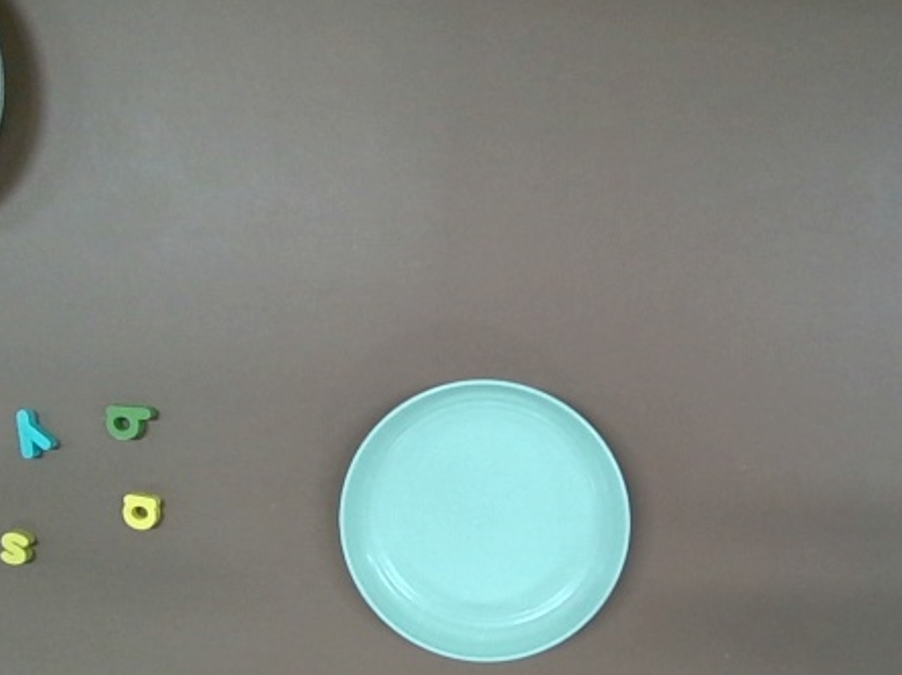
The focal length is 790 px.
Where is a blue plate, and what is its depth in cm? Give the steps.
Location: (485, 517)
Endpoints: (341, 520), (629, 520)
Apparent size = 629 - 341 = 288 px
Real size ~ 19.7 cm
Distance = focal length * real size / apparent size = 790 * 19.7 / 288 = 54.0 cm
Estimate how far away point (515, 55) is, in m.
0.508
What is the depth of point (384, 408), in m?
0.550
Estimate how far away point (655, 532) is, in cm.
55.6
